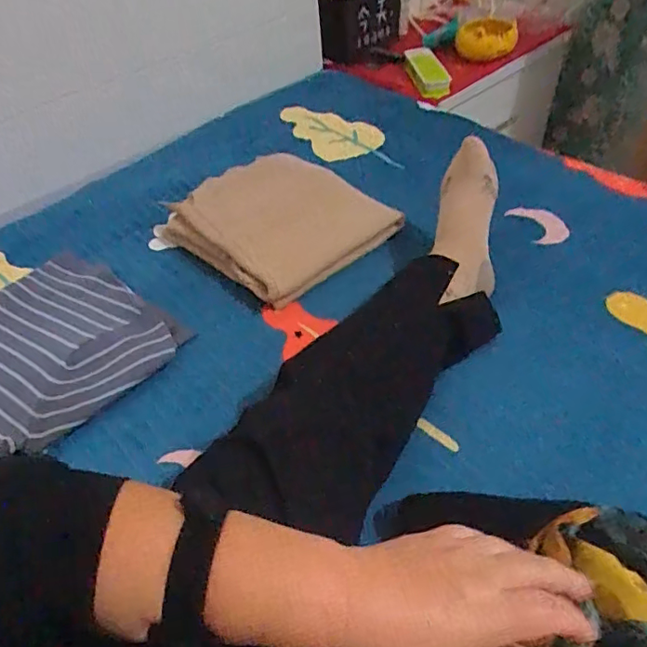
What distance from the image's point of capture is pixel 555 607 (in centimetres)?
28.1

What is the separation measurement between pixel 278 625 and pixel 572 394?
1.443 feet

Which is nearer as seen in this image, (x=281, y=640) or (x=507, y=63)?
(x=281, y=640)

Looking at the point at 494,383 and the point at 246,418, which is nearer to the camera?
the point at 246,418

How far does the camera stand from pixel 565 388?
594 millimetres

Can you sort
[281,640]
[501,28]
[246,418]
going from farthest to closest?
1. [501,28]
2. [246,418]
3. [281,640]

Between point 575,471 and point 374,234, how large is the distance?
0.388 m

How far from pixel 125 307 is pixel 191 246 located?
13.9 cm

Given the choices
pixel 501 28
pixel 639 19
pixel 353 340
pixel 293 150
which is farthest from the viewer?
pixel 639 19

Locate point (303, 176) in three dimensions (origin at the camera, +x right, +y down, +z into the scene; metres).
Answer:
(-0.031, -0.214, 0.810)

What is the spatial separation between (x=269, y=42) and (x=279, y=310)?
0.762 metres

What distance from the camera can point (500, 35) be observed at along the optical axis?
1.158 m

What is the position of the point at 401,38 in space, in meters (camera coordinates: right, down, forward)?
(0.169, -0.629, 1.262)

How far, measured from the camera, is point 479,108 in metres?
1.189

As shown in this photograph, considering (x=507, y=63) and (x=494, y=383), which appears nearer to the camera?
(x=494, y=383)

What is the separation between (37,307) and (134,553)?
0.529 metres

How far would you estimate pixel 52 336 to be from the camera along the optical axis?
0.644 metres

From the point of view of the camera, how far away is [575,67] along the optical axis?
1.395 metres

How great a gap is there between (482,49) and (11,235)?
0.967m

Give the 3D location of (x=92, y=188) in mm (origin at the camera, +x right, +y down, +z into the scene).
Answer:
(-398, -231, 922)

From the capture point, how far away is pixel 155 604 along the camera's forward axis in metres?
0.260

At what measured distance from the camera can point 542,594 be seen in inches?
11.21

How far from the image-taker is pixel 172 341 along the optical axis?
0.643 metres
